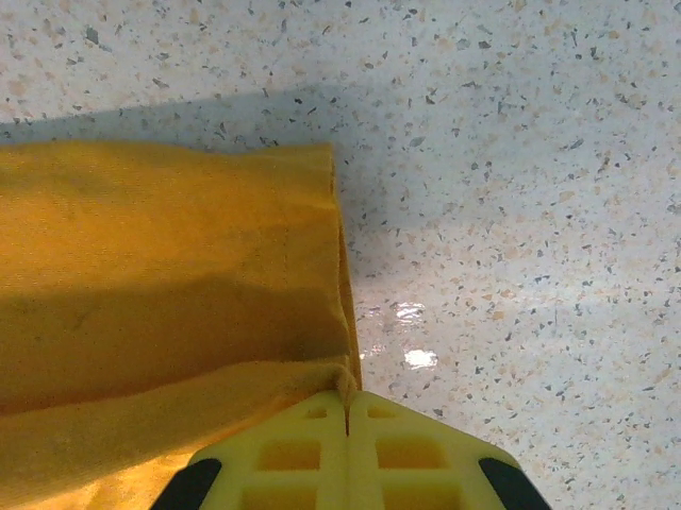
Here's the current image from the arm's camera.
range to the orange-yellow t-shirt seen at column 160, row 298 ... 0.13 m.
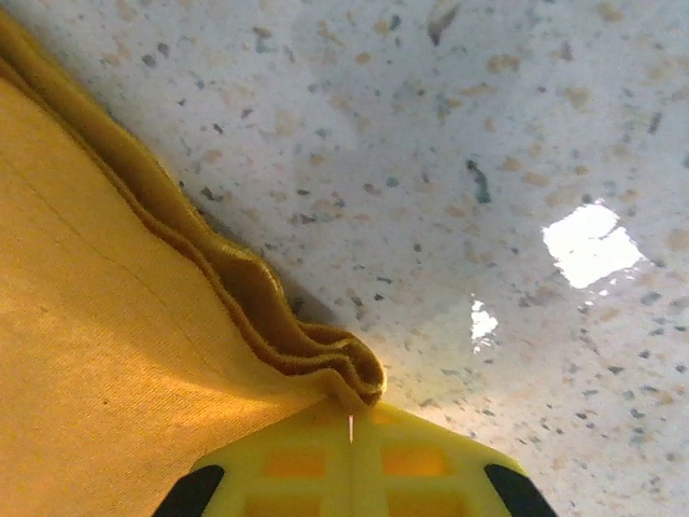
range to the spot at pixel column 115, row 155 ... 0.07 m.
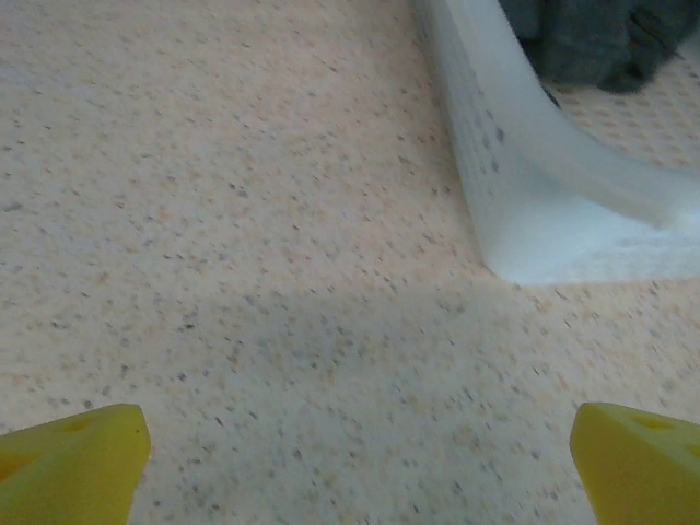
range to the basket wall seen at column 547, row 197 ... 0.12 m.
